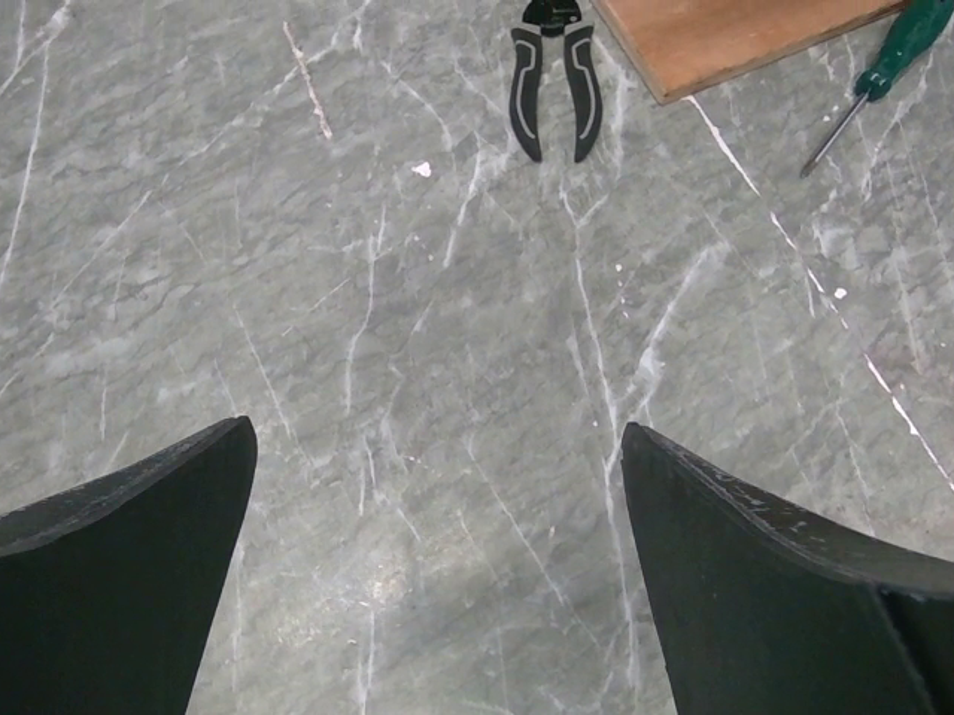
Q: If the green-handled screwdriver at (x=904, y=36) were moved across to the opposite side of the gripper, which way would it go in the image, left or right?
A. right B. left
A: B
Q: Would a small pan to the left move the green-handled screwdriver at (x=904, y=36) closer to the edge of the picture?
A. no B. yes
A: B
